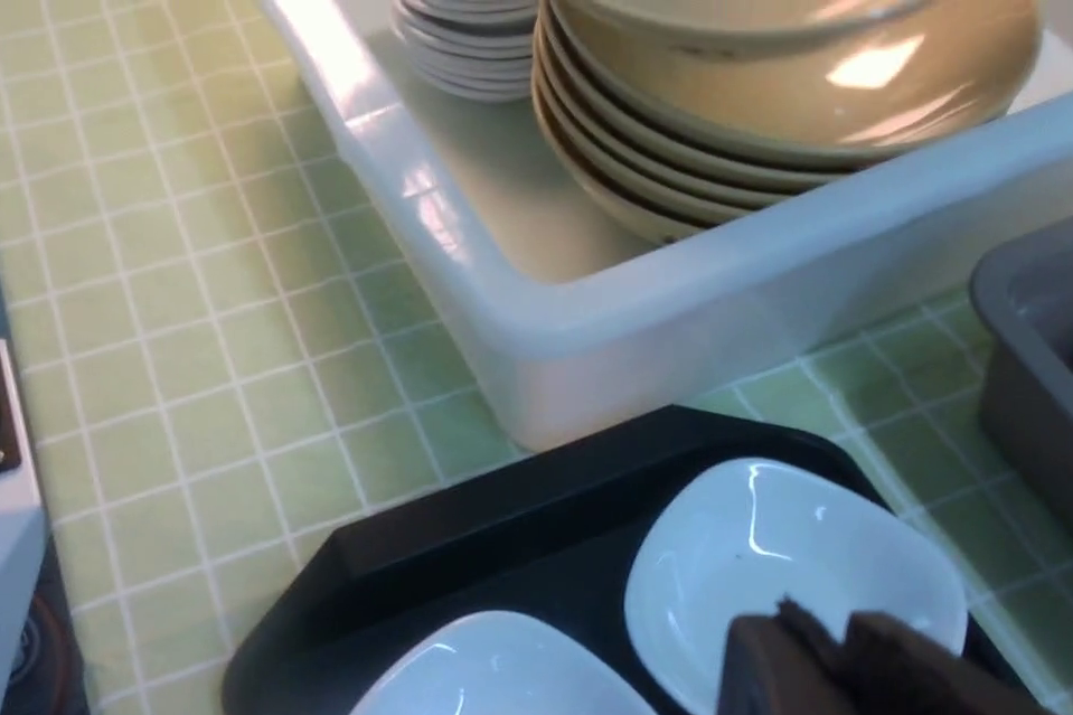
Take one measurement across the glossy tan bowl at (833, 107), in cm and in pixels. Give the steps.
Actual size: about 15.7 cm
Edge pixels: (601, 84), (1023, 84)
Size in pixels = 1023 - 601 = 422 px
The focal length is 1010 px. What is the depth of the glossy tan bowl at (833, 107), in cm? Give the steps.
Depth = focal length * actual size / size in pixels = 1010 * 15.7 / 422 = 37.6 cm
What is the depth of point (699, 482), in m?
0.407
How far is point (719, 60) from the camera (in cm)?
39.9
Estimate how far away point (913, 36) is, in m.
0.411
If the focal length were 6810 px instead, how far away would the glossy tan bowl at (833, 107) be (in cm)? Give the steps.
Depth = focal length * actual size / size in pixels = 6810 * 15.7 / 422 = 253.4 cm
